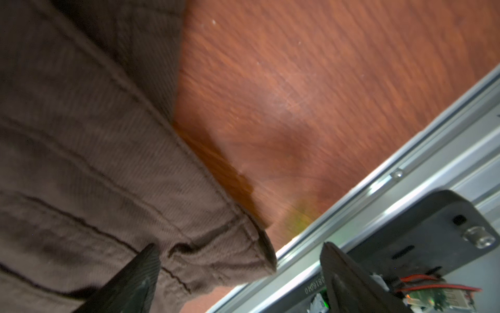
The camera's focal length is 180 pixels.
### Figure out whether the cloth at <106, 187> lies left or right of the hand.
It's left for the cloth at <106, 187>.

